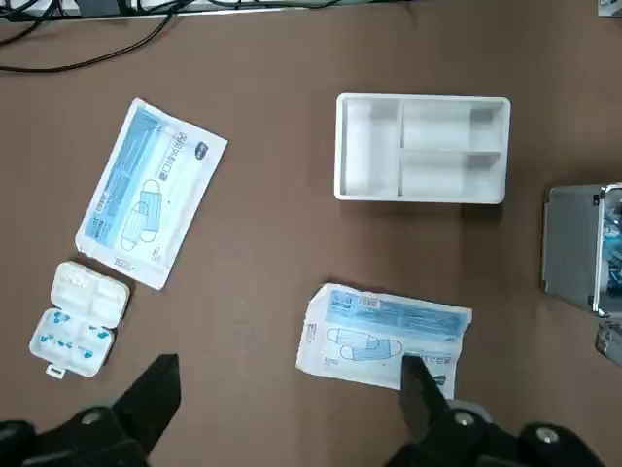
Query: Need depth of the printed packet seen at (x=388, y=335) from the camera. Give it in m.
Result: The depth is 0.560m.
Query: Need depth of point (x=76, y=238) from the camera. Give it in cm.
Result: Point (x=76, y=238) sits about 56.0cm away.
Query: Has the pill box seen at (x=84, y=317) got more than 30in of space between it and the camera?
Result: no
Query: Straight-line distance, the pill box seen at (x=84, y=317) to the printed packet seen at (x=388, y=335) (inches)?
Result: Somewhere around 18.1in.
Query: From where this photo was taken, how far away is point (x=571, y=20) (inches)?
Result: I'd say 20.7in.
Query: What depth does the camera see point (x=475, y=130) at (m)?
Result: Its depth is about 0.543m.
